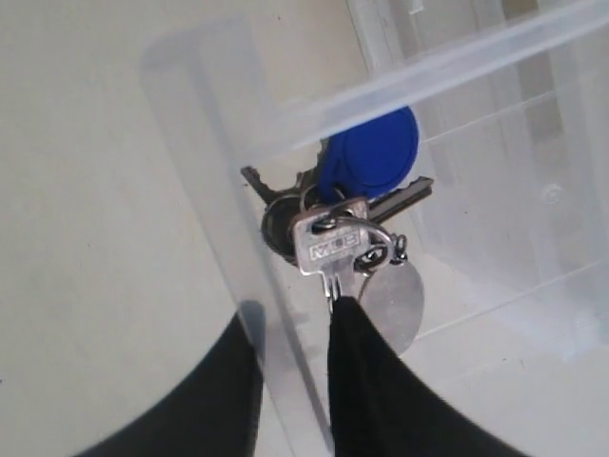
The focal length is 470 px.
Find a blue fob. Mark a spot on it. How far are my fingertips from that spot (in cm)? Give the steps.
Where the fingertips would meet: at (300, 333), depth ≈ 12.0 cm
Blue fob: at (371, 156), depth ≈ 14.6 cm
Ahead = object depth - fingertip depth = 14.6 - 12.0 = 2.6 cm
Right of the fingertips ≈ 2.2 cm
Down from the fingertips ≈ -4.8 cm
Distance = √(ahead² + right² + down²) = √(2.6² + 2.2² + (-4.8)²) = 5.9 cm
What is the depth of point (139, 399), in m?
0.30
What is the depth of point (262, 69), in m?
0.28
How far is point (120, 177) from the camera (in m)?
0.27
